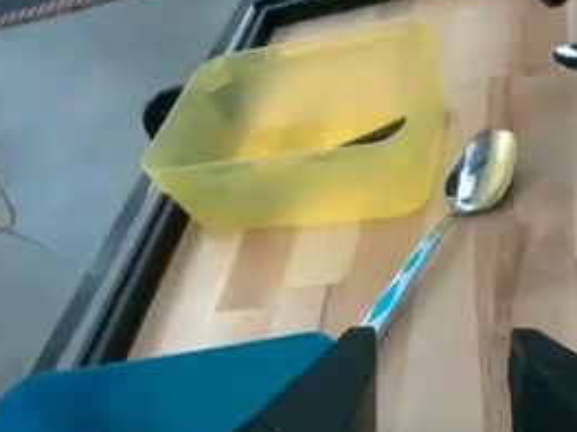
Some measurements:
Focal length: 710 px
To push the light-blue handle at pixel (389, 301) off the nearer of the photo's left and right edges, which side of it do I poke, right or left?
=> left
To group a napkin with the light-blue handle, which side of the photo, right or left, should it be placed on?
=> right
